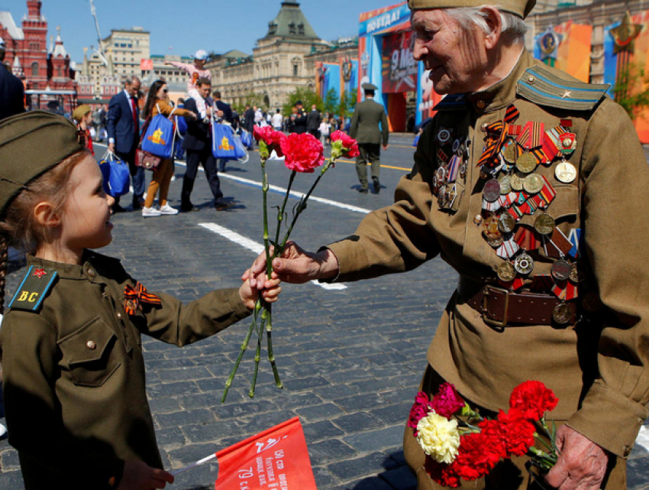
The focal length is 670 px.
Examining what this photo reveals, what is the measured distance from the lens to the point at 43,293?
1810 mm

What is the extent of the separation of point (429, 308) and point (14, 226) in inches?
168

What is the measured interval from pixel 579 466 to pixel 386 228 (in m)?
1.03

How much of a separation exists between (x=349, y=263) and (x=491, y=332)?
0.59 meters

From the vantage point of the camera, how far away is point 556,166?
1.84 meters

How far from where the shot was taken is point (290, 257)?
225 cm

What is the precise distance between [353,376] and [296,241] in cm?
402

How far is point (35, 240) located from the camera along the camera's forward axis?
1.95 meters

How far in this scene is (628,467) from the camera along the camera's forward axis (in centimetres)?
323

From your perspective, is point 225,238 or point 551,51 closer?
point 225,238

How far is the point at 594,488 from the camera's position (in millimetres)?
1661

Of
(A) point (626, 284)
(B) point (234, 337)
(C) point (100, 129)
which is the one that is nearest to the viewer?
(A) point (626, 284)

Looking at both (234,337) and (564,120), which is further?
(234,337)

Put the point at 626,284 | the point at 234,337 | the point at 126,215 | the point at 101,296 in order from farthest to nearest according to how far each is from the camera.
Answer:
the point at 126,215, the point at 234,337, the point at 101,296, the point at 626,284

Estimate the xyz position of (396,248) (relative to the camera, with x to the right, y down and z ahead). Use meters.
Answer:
(0.25, 0.01, 2.35)

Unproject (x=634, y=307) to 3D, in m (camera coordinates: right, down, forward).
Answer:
(0.77, 0.16, 1.66)

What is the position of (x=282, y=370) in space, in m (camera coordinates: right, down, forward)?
(-0.27, 0.82, 4.38)

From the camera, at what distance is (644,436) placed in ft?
11.6

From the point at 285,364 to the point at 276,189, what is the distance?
9428 mm

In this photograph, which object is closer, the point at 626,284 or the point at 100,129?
the point at 626,284

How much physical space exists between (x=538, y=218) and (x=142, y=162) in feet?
29.1

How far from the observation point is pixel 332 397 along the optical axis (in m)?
3.96

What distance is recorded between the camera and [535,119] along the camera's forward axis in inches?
75.4
